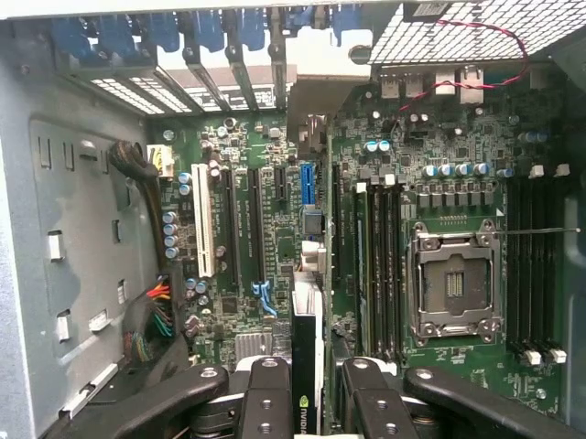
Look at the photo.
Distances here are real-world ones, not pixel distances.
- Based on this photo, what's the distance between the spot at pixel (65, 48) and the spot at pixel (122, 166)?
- 71 mm.
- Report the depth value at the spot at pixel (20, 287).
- 143 mm.
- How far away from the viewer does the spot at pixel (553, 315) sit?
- 291 mm.
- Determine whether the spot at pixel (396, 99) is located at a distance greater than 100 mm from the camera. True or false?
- True.
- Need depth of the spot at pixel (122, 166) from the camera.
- 218 mm.
